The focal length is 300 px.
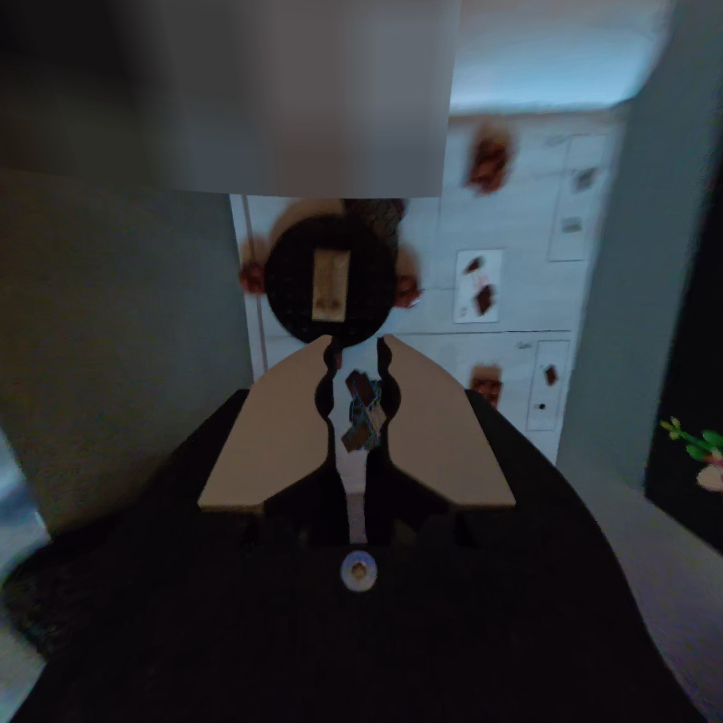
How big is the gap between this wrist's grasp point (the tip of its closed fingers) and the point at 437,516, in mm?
94

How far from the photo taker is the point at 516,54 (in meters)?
0.124

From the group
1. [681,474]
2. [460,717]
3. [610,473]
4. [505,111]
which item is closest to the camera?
[460,717]

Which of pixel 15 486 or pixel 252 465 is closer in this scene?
pixel 252 465

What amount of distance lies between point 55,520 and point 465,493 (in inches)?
10.27

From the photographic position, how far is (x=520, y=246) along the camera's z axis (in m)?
0.152

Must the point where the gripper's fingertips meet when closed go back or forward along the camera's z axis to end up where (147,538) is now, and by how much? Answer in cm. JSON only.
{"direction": "back", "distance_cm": 8.6}

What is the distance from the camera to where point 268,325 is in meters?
0.162

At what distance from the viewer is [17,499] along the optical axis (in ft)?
0.637

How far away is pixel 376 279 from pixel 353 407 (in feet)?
0.238

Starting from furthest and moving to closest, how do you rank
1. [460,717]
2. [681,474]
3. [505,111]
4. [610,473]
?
[610,473] > [681,474] > [505,111] > [460,717]

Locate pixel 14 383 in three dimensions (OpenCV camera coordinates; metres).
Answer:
(-0.193, 0.012, 0.169)

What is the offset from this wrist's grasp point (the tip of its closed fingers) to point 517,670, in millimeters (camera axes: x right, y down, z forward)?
(22, 51, -103)

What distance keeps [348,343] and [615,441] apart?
0.171m

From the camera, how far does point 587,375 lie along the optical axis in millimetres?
171

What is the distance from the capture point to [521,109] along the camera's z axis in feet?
0.444

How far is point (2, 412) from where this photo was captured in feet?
0.567

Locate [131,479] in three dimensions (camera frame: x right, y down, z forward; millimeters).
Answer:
(-141, 72, 185)

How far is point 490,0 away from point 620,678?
0.199 metres

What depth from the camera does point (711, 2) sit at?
0.126m

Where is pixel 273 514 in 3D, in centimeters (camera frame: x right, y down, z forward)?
(-1.8, 3.2, 6.3)

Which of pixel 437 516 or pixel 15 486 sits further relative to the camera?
pixel 15 486

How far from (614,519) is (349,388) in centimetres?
19.2

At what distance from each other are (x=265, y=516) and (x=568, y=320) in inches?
6.83

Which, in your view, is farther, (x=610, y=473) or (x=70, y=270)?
(x=610, y=473)

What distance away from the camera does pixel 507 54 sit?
0.124m

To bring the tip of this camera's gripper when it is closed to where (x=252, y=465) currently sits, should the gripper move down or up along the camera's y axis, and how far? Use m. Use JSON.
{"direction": "down", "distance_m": 0.035}
